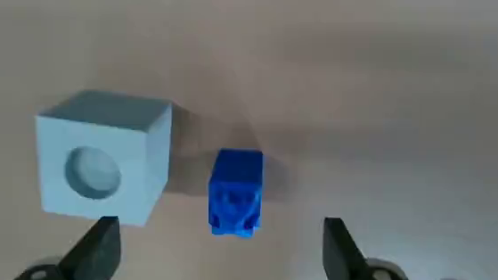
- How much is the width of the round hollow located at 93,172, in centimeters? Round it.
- About 5 cm, judging by the image.
